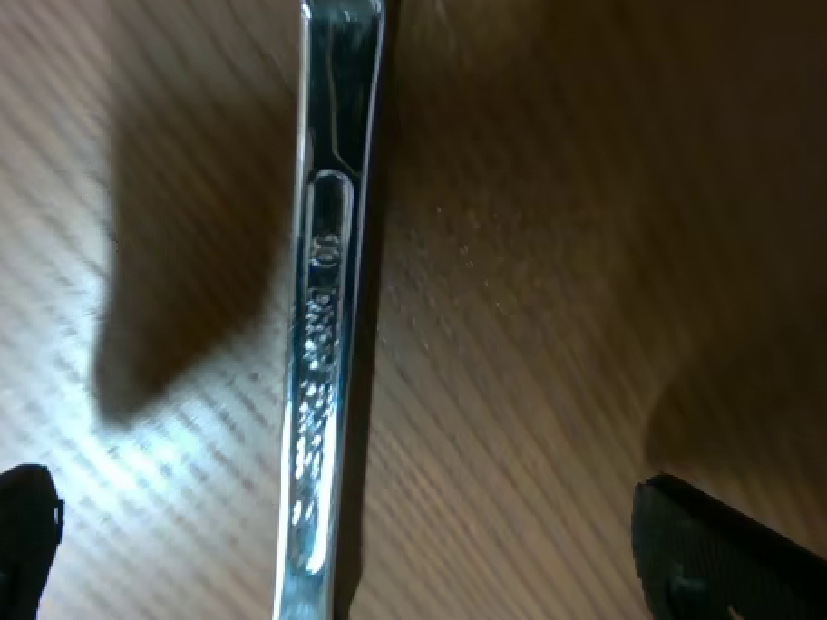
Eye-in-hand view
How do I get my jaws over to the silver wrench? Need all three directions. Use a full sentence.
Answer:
The hand-frame displacement from the fingertips to the silver wrench is 0.2 in left, 0.1 in up and 0.2 in forward.
